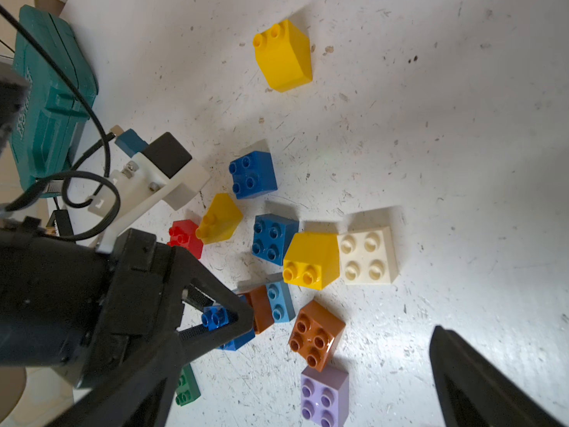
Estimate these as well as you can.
How far past the fingertips, in the pointing direction, is the white lego brick near (365, 247) in millimeters?
=> 72 mm
What's the z-distance of the lilac brick near (324, 393) from the camera in millimeters?
=> 185 mm
For the white lego brick near (365, 247), what's the left/right correction for the gripper in millimeters?
=> 40 mm right
To center the lilac brick near (324, 393) on the gripper's axis, what sideways and vertical motion is required in millimeters?
=> 16 mm right, then 108 mm down
